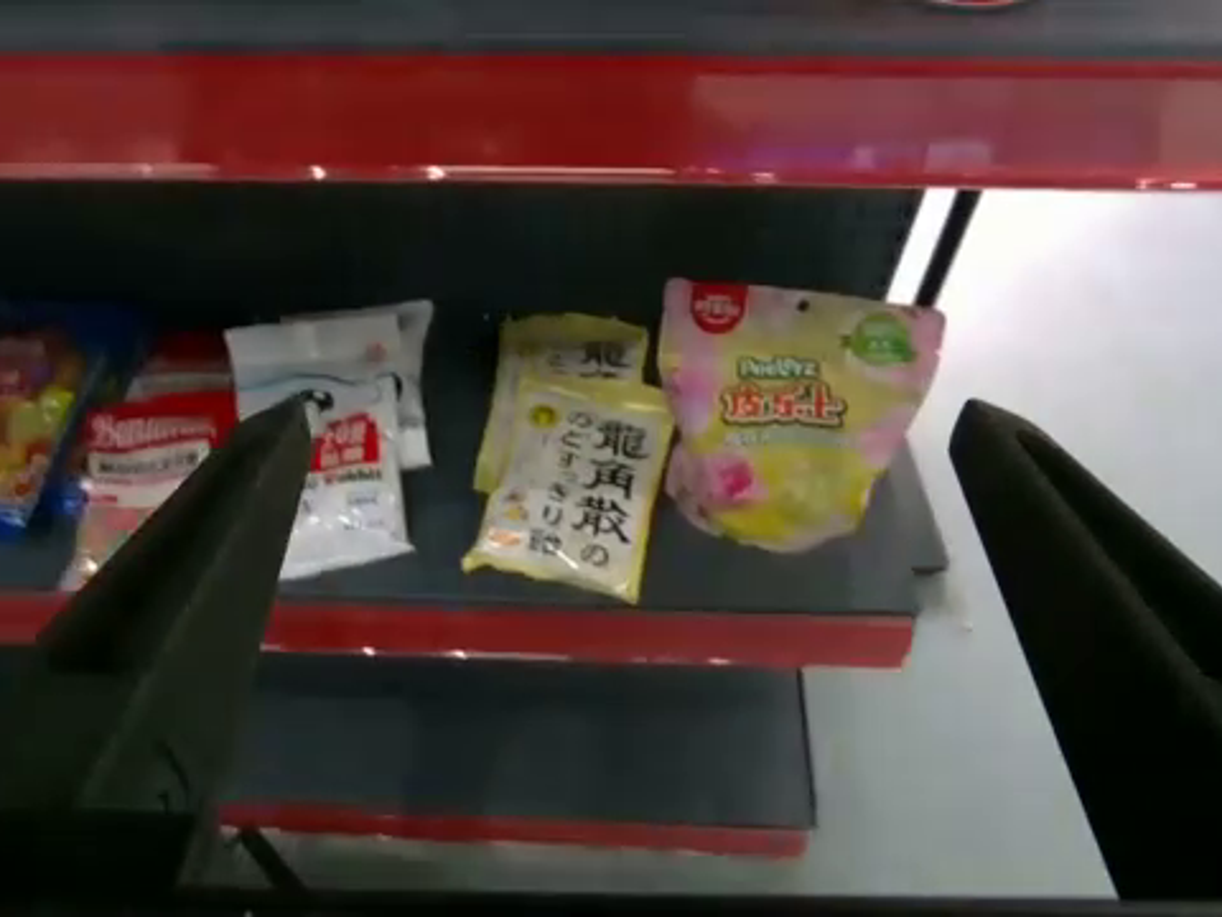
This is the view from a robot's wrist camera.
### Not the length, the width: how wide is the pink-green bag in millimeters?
Approximately 157 millimetres.

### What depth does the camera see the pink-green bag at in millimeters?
It's about 561 millimetres away.

